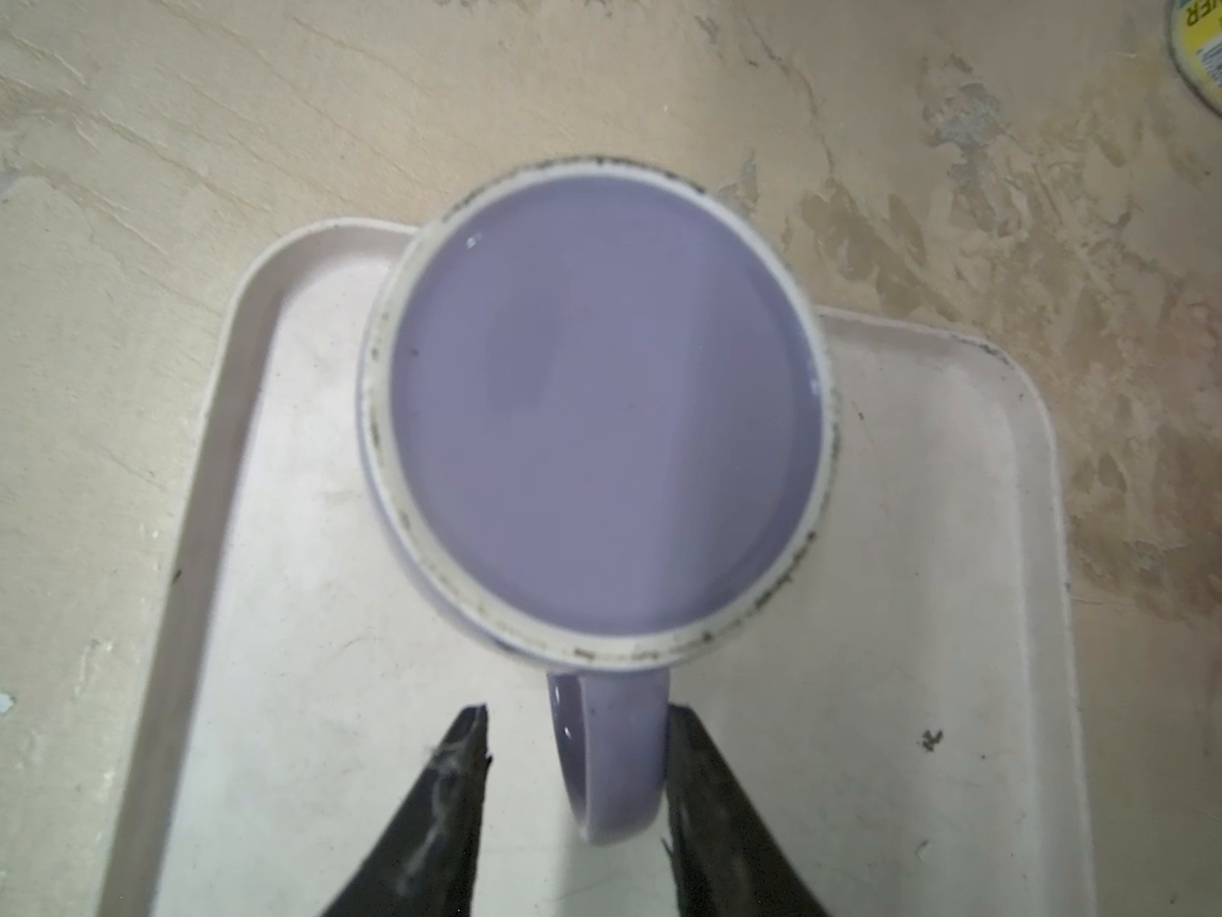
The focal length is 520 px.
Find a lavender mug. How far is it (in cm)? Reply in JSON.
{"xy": [596, 398], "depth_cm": 7.8}
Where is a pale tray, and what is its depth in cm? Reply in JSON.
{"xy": [962, 556], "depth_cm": 18.0}
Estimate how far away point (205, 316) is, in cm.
15.3
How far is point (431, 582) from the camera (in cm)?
6.8
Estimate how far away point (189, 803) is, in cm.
13.1
